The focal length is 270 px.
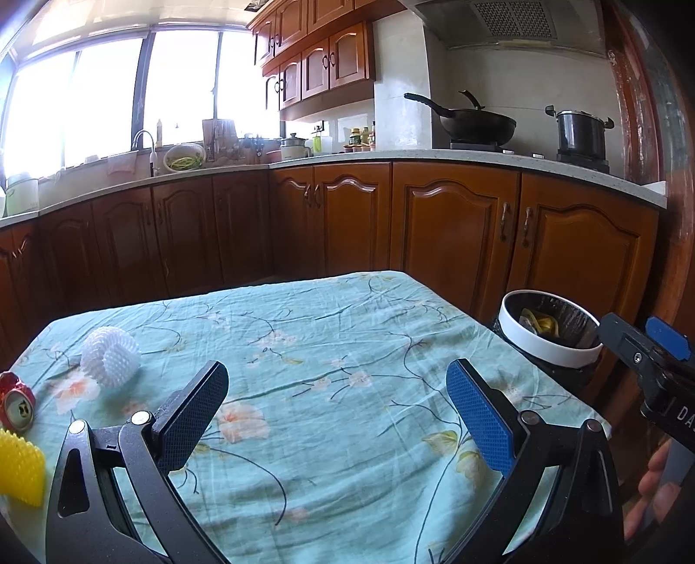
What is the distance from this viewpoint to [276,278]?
1.69 meters

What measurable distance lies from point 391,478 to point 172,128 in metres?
2.14

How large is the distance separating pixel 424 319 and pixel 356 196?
760 mm

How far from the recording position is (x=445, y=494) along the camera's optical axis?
0.14 metres

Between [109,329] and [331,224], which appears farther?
[331,224]

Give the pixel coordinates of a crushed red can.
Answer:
[17, 405]

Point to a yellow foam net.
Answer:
(19, 467)

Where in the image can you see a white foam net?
(110, 355)

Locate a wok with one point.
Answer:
(473, 123)

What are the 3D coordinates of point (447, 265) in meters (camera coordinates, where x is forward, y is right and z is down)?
(0.809, 0.363, -0.064)

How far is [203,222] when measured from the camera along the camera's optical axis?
1309mm

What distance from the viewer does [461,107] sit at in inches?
38.83

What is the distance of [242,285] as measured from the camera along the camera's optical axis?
1587 mm

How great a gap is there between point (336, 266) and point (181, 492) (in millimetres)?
1139

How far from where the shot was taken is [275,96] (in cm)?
165.9

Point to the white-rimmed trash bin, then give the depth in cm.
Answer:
[548,324], 27.3 cm

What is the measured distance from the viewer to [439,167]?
72.4 cm

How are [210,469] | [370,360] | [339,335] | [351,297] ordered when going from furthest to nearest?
[351,297] → [339,335] → [370,360] → [210,469]

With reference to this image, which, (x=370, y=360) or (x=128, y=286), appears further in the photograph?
(x=128, y=286)

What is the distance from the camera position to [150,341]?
1.047ft

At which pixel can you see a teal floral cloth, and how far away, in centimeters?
(313,347), 32.8 centimeters

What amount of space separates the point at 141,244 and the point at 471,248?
1.46m

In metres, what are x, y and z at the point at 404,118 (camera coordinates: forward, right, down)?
(1.045, 0.324, -0.777)
